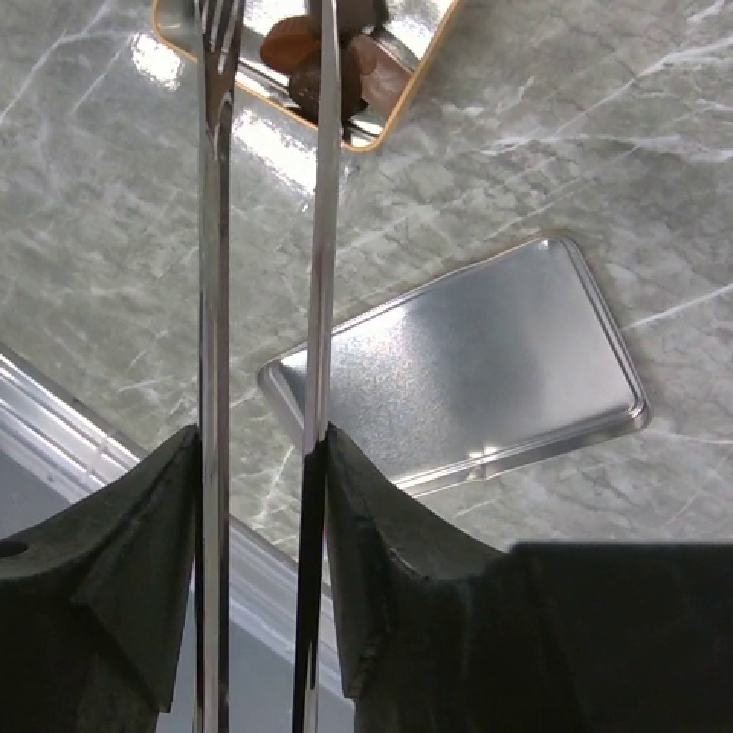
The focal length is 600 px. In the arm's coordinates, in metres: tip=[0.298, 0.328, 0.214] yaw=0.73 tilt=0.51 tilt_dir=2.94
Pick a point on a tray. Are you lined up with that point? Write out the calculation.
Tray: pixel (494, 370)
Going straight down, the gripper lands at: (397, 236)
Error right in the image ≈ 0.059 m
Error up in the image ≈ -0.070 m
Image right, in the arm's axes = (cos(yaw), sin(yaw)) = (cos(0.73), sin(0.73)) = (0.745, 0.667)
Image up, in the arm's axes = (-sin(yaw), cos(yaw)) = (-0.667, 0.745)
Move = error right × image right + error up × image up = 0.059 × (0.745, 0.667) + (-0.070) × (-0.667, 0.745) = (0.091, -0.013) m
Goal = tip + move = (0.298, 0.328) + (0.091, -0.013) = (0.389, 0.315) m
Distance to move = √(0.091² + (-0.013)²) = 0.092 m
Lined up (within 0.02 m)? 0.092 ≥ 0.02, so no
